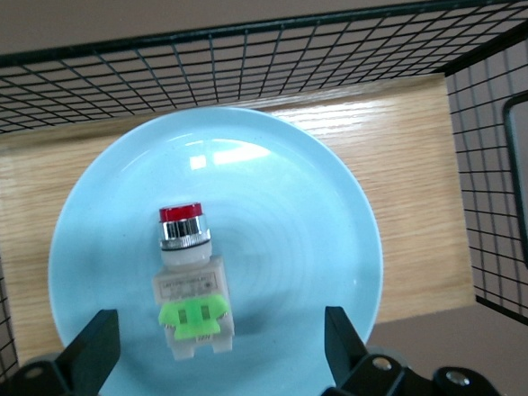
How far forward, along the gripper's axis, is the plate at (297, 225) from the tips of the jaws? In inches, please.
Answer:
2.3 inches.
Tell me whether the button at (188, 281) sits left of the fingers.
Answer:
Yep.
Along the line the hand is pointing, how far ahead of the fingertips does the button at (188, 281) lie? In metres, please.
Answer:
0.028 metres.
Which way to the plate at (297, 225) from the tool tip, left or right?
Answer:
Right.
